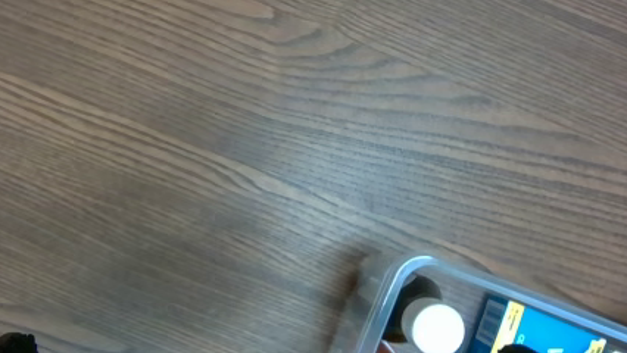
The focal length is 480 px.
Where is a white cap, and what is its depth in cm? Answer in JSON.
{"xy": [433, 324], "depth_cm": 26.1}
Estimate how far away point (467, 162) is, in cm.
38.0
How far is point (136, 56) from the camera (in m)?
0.364
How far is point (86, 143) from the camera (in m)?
0.362
